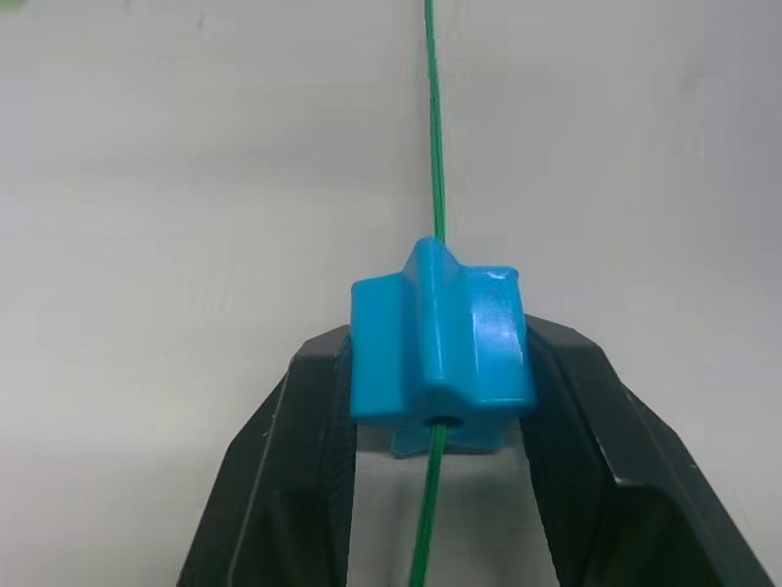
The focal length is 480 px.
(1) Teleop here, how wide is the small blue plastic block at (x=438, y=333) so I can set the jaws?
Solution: roughly 3.0 centimeters
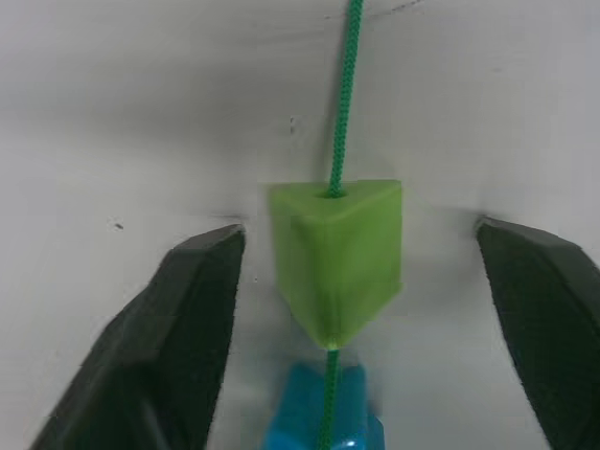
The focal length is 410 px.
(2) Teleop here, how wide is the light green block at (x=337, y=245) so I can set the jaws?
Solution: roughly 2.9 centimeters
